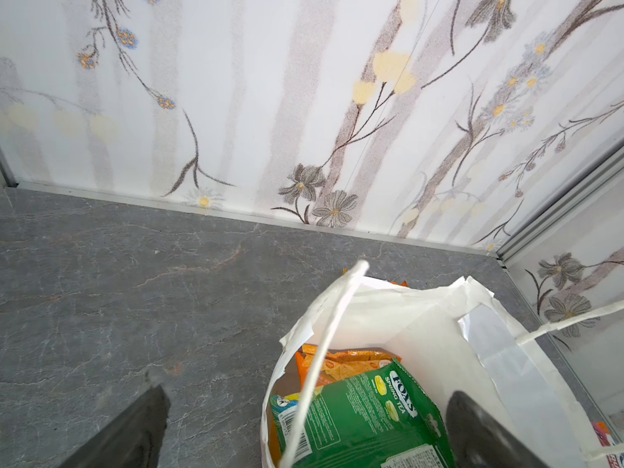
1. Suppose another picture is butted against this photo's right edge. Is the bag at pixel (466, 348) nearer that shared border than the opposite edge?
yes
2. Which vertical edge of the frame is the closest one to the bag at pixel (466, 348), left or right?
right
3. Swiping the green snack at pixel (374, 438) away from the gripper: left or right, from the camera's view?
right
